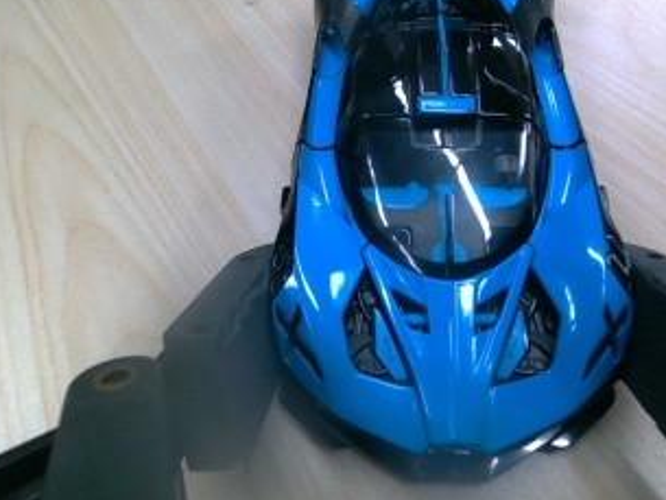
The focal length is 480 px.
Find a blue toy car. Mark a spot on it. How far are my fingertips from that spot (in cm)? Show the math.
Where the fingertips would meet: at (438, 273), depth ≈ 11.2 cm
Blue toy car: at (450, 271), depth ≈ 8.8 cm
Forward = object depth − fingertip depth = 8.8 − 11.2 = -2.4 cm
Right of the fingertips ≈ 0.0 cm
Down from the fingertips ≈ -0.2 cm
Total distance = √(forward² + right² + down²) = √((-2.4)² + 0.0² + (-0.2)²) = 2.4 cm
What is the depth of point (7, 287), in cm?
11.4
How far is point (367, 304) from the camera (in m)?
0.087
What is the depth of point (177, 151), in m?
0.134
